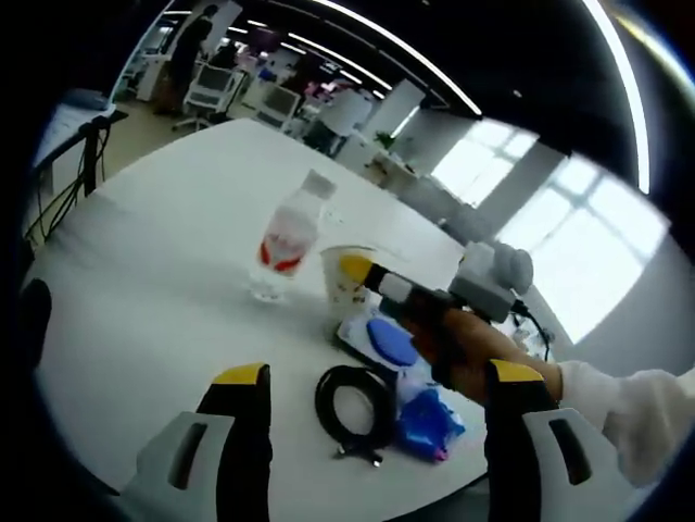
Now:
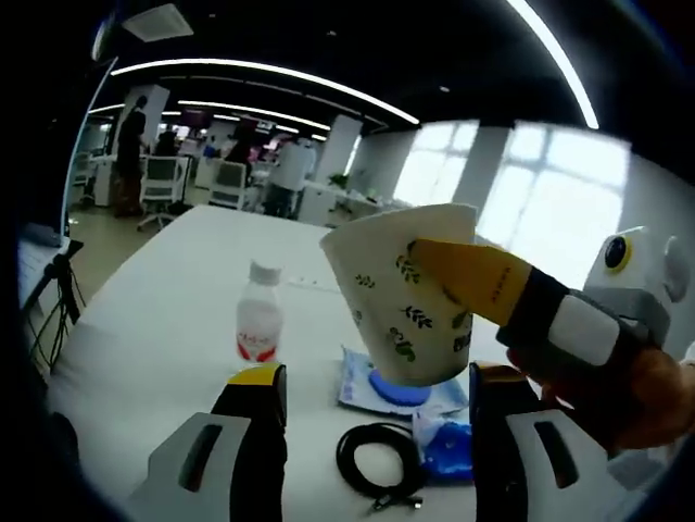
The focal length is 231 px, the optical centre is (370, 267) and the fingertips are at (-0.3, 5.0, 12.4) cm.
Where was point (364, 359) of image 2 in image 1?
[371, 305]
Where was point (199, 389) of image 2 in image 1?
[204, 288]
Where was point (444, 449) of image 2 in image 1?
[417, 415]
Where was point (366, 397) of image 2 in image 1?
[361, 341]
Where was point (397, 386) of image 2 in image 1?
[391, 341]
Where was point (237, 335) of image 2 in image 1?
[265, 238]
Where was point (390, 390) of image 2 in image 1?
[383, 343]
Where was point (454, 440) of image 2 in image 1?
[428, 409]
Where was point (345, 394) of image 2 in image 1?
[343, 330]
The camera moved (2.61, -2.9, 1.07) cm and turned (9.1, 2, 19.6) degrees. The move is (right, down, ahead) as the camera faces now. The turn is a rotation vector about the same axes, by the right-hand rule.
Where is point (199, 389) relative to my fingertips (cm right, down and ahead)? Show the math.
In image 1: (204, 288)
Lens distortion: too large to triangulate
Depth by eye ≈ 19.9 cm
Right of the camera ≈ -21.5 cm
Down from the camera ≈ 15.3 cm
From the fingertips = (right, down, depth) - fingertips = (-21.5, 15.3, 19.9) - (-0.3, 5.0, 12.4) = (-21.2, 10.3, 7.5) cm
Would the fingertips close on that exact spot? no
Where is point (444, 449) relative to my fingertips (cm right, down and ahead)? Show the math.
In image 1: (417, 415)
Lens distortion: too large to triangulate
Depth by eye ≈ 21.0 cm
Right of the camera ≈ 9.3 cm
Down from the camera ≈ 22.7 cm
From the fingertips = (right, down, depth) - fingertips = (9.3, 22.7, 21.0) - (-0.3, 5.0, 12.4) = (9.6, 17.7, 8.6) cm
Would the fingertips close on that exact spot? no
